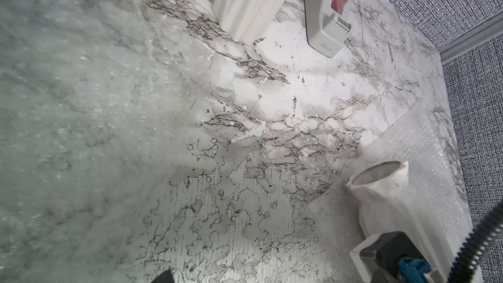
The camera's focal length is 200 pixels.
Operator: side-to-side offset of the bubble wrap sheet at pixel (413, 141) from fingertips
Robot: About 11.4 inches right.
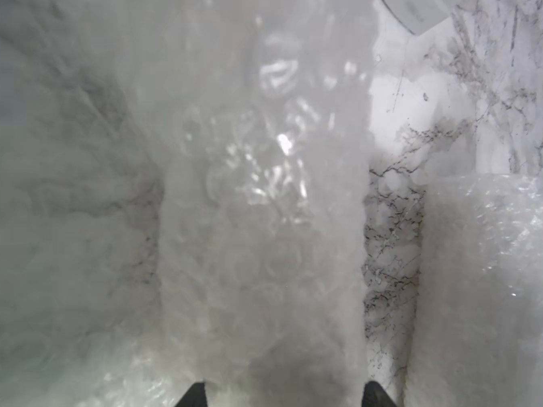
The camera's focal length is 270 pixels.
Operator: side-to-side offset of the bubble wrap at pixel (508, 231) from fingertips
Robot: About 6.0 inches right.
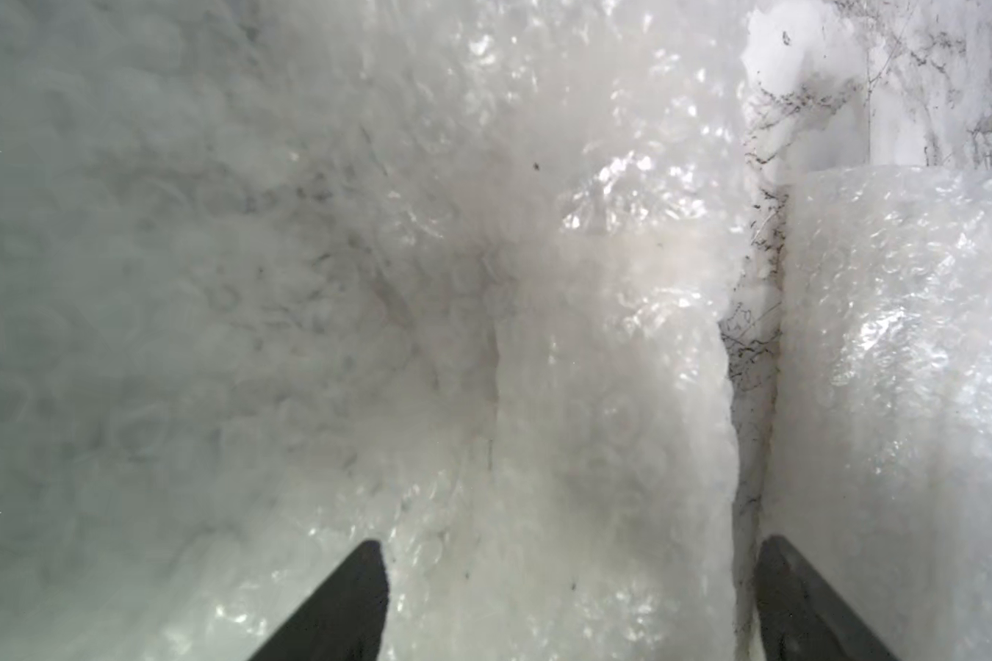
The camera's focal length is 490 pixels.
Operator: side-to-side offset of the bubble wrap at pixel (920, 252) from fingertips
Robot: About 5.7 inches right.
